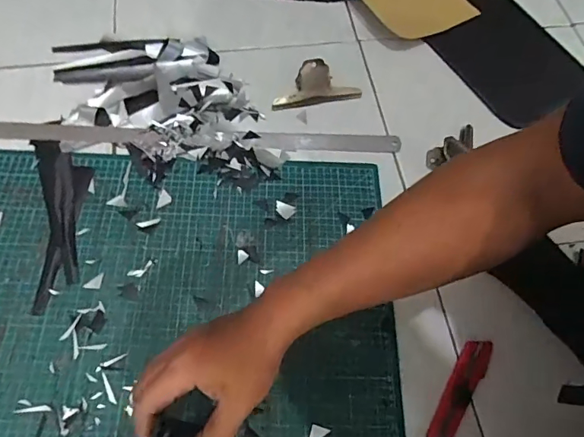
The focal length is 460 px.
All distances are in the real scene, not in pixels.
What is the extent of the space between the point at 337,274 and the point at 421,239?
0.231ft

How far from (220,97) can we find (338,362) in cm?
41.4

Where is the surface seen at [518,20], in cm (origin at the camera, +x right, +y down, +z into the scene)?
(39.7, -34.9, 79.4)

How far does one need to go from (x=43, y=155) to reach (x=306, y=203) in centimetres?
37.2

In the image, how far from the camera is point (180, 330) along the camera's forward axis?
0.549m

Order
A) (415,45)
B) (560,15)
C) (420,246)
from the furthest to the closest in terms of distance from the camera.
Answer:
(560,15)
(415,45)
(420,246)

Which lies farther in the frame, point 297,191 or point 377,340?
point 297,191

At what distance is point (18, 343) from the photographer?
0.529 meters

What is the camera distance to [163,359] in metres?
0.357

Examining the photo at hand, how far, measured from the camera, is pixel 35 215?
0.597 m

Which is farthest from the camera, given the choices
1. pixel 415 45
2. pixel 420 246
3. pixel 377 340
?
pixel 415 45

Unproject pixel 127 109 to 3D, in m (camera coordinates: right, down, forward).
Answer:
(-0.244, -0.164, 0.672)

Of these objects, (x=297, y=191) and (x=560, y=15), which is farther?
(x=560, y=15)

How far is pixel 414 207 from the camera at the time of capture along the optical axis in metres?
0.354

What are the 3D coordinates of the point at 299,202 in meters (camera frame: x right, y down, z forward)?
(0.011, -0.023, 0.627)

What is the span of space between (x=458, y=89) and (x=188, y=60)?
44.0 centimetres

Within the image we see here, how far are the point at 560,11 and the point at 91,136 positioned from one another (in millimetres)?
884

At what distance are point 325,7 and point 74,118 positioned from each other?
18.13 inches

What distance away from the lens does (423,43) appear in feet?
2.497

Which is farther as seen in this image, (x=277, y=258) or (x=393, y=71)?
(x=393, y=71)

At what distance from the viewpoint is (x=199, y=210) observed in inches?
24.20

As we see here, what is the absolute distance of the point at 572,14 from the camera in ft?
2.895

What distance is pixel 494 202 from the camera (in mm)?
327
